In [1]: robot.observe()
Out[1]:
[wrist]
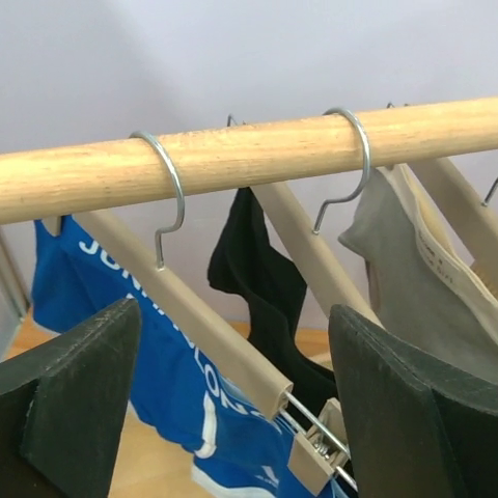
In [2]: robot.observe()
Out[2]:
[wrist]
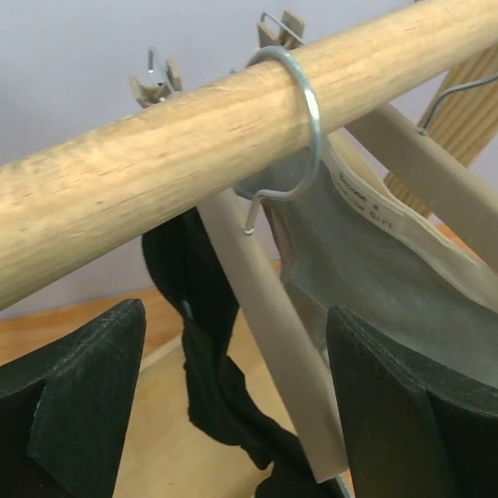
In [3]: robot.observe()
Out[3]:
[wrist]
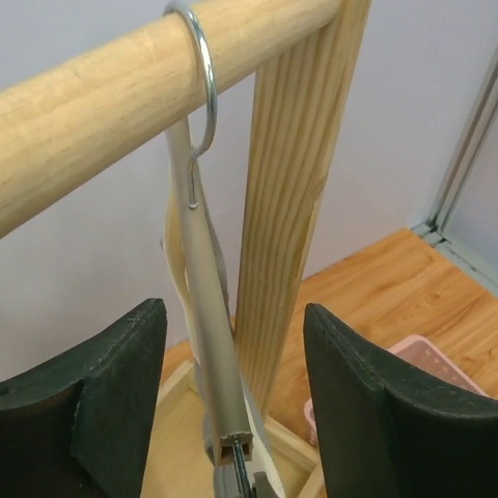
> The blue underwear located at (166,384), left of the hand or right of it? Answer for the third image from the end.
left
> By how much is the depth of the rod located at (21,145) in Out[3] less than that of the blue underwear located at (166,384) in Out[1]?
22.8 cm
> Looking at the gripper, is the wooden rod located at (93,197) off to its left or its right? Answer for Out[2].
left
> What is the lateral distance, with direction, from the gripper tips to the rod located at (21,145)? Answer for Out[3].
left: 4.4 cm
